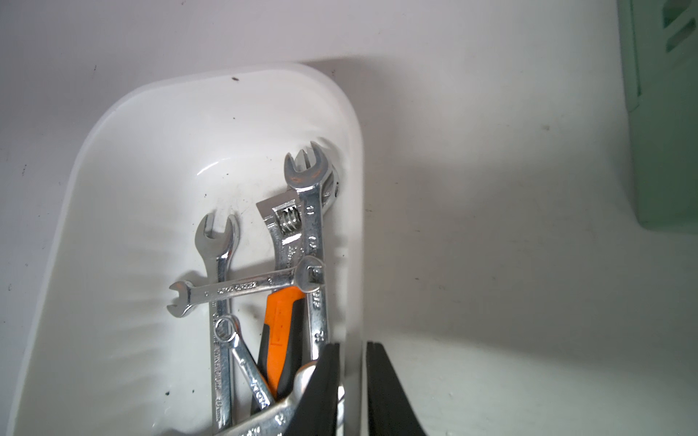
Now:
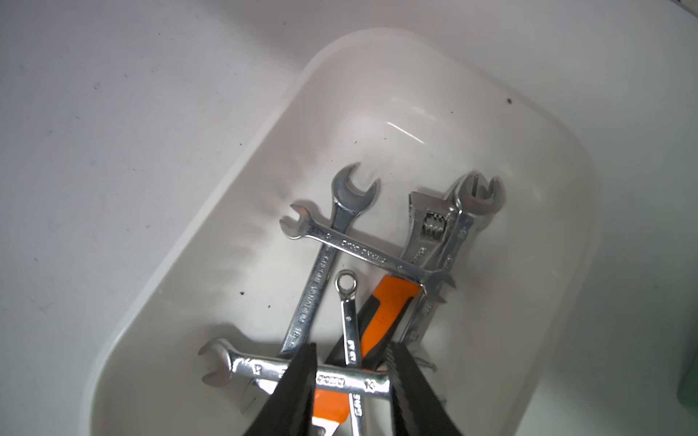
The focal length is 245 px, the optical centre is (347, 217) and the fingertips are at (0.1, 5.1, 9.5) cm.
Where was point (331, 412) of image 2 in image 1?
out of view
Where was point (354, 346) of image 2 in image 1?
[259, 386]
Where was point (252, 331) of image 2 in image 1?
[189, 425]
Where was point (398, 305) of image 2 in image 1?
[287, 316]
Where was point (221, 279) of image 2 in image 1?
[136, 391]
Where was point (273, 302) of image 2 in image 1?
[195, 384]
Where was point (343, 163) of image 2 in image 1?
[200, 220]
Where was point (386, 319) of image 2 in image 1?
[282, 338]
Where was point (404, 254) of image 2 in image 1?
[276, 264]
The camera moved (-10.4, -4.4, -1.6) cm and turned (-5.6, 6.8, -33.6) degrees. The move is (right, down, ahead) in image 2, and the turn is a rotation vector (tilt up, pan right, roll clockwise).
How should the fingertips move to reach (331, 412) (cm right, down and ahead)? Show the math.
In image 1: out of view, so can't triangulate
Depth by eye ~ 14.8 cm
Right of the camera ~ -0.9 cm
Down from the camera ~ 11.0 cm
From the fingertips = (right, down, depth) - fingertips = (-0.9, 11.0, 14.8) - (0.1, 5.1, 9.5) = (-1.0, 5.9, 5.3) cm
Is that point where the fingertips would close? no
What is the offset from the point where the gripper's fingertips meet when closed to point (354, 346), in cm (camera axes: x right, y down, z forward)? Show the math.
In image 1: (259, 386)
Lens distortion: small
Without the rotation = (259, 386) rotated by (5.6, -6.8, 33.6) degrees = (156, 280)
Parallax in x = 156 - 354 = -198 px
Pixels from centre = 156 - 347 = -191 px
Depth = (focal length * move right - pixels from centre * move ahead) / parallax = (245 * (-10.4) - (-191) * (-1.6)) / (-198) = (-2548 - 305.6) / (-198) = -2853.6 / (-198) = 14.4 cm
Right of the camera ~ 0.4 cm
Down from the camera ~ 7.1 cm
From the fingertips = (right, down, depth) - fingertips = (0.4, 7.1, 14.4) - (0.1, 5.1, 9.5) = (0.3, 2.0, 4.9) cm
Is that point where the fingertips would close? no
